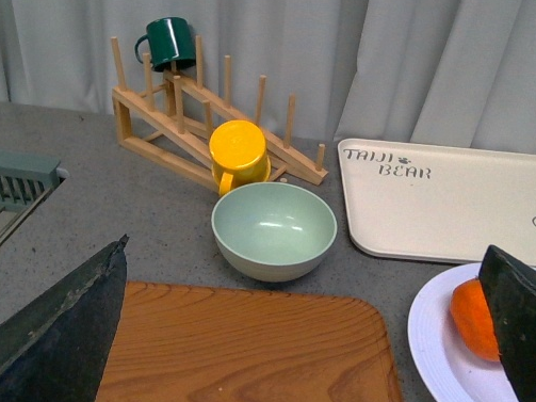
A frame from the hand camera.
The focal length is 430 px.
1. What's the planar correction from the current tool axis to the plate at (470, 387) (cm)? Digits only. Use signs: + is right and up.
(17.6, -27.8)
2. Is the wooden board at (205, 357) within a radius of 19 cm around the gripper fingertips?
No.
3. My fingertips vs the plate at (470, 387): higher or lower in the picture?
Higher.
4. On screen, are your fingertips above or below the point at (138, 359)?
Above.
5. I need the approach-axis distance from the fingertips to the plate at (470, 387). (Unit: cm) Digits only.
15.2
